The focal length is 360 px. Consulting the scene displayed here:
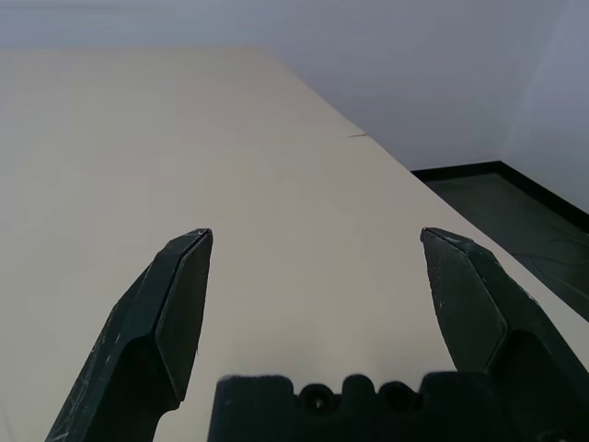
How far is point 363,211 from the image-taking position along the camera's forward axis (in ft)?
1.007

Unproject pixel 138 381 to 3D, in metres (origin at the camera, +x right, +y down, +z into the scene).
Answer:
(-0.031, 0.033, 0.073)

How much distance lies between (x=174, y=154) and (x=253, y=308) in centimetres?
23.2

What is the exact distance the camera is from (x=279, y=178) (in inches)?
13.81

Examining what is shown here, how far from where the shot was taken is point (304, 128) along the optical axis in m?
0.455

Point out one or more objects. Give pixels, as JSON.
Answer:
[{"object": "dark floor", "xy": [516, 202]}]

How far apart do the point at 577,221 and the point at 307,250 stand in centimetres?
170.7

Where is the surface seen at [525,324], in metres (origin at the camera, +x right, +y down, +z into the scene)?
(0.048, 0.021, 0.073)

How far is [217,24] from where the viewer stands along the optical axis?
0.861m

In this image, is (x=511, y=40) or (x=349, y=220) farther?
(x=511, y=40)

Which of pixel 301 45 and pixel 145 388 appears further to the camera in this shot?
pixel 301 45

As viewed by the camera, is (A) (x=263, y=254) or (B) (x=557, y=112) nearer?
(A) (x=263, y=254)

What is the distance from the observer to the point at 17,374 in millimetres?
183

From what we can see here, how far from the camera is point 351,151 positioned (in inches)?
15.93

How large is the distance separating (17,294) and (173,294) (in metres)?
0.205

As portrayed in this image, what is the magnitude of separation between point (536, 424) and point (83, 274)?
252 mm

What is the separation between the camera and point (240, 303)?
0.732 ft

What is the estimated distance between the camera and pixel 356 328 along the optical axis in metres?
0.210
